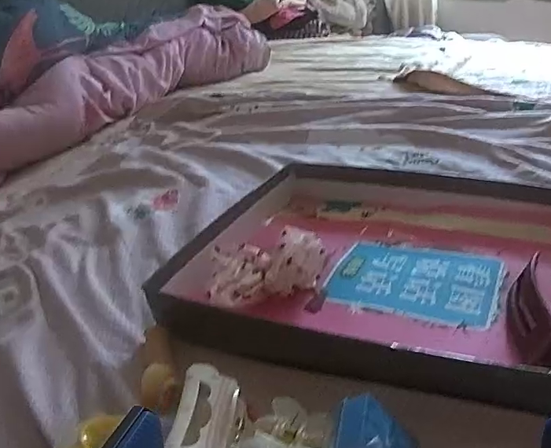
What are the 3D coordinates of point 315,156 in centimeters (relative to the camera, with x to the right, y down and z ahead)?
(4.9, -8.5, 59.9)

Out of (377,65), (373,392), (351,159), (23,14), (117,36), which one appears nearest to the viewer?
(373,392)

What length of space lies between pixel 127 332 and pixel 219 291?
0.082 metres

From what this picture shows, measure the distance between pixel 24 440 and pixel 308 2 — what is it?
7.707 feet

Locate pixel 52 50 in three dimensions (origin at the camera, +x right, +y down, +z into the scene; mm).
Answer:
(-474, -368, 889)

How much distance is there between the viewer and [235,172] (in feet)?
1.935

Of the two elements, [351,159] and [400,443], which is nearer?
[400,443]

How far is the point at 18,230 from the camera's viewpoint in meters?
0.545

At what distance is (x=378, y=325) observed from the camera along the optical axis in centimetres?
29.8

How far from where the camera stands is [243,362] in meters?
0.288

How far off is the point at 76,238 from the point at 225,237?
198 millimetres

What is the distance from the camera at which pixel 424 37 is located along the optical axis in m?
2.266

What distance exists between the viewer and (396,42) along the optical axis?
63.34 inches

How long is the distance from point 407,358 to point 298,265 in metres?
0.118

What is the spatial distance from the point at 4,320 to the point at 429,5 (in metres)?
2.784

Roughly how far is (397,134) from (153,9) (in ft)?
5.960

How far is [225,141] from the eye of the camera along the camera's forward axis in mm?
721

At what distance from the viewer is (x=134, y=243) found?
45.4cm

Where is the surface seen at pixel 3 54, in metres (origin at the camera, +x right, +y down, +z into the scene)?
(-0.533, -0.336, 0.787)

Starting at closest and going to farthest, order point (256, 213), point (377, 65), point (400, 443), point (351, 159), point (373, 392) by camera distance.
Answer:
point (400, 443), point (373, 392), point (256, 213), point (351, 159), point (377, 65)

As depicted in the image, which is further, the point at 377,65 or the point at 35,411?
the point at 377,65

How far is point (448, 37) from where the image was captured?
229.5 centimetres

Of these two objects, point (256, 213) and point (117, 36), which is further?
point (117, 36)
